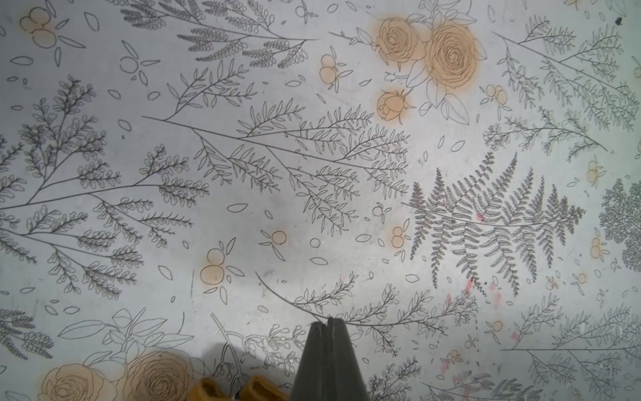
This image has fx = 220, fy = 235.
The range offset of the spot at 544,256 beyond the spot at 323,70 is 3.6 cm.
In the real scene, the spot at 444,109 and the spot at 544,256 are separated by 13.4 cm, point to point.
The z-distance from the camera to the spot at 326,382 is 6.8 cm.
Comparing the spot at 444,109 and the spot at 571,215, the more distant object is the spot at 571,215.
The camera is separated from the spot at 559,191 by 17.4 cm.
